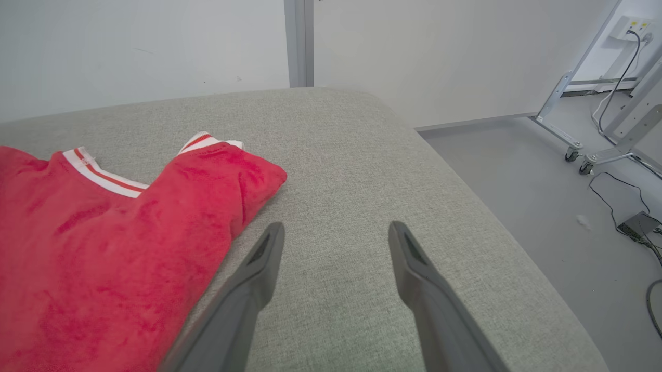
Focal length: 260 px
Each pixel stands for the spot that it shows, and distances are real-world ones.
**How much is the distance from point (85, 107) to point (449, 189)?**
~60.7 cm

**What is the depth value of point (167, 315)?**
~14.1 cm

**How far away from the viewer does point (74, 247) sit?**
~14.8 cm

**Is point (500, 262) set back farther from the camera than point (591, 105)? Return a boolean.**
false

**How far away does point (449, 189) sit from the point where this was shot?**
~26.3 cm

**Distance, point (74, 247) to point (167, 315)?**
~7.2 cm

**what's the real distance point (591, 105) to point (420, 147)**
~144.1 cm

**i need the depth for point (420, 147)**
~31.0 cm

